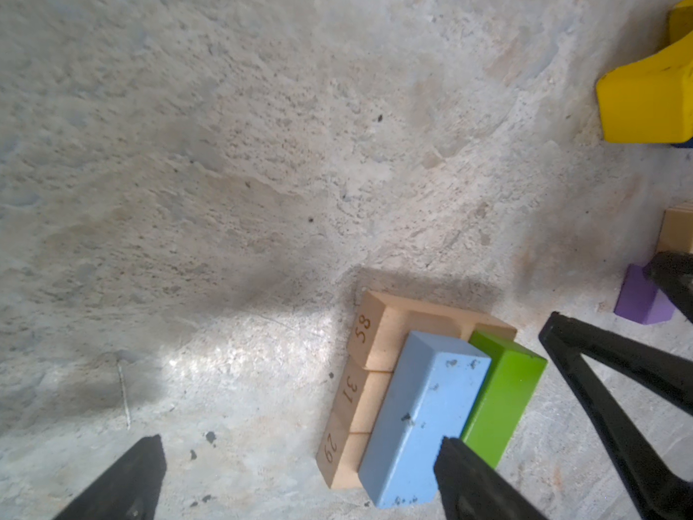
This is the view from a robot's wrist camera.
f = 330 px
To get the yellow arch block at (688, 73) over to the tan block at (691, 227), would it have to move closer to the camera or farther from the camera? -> farther
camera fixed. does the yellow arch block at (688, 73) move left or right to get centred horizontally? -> left
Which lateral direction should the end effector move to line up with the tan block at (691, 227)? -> right
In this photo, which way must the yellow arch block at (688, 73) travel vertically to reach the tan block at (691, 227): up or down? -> down
